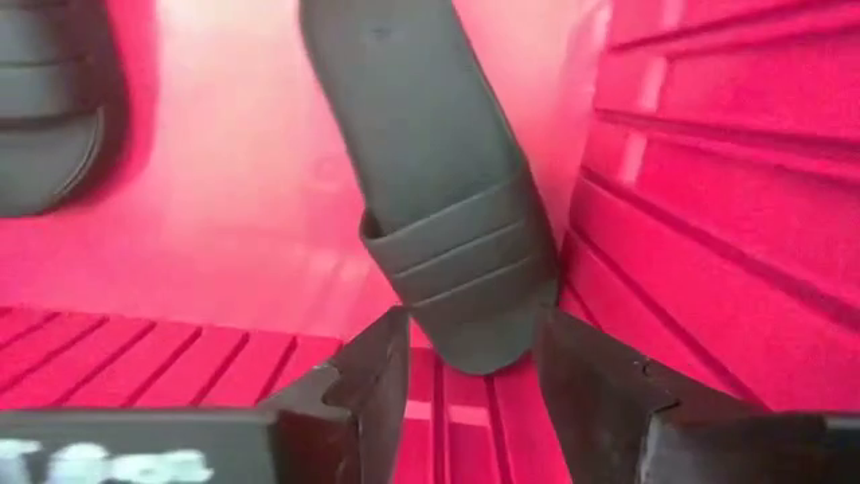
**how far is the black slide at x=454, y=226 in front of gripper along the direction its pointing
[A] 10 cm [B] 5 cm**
A

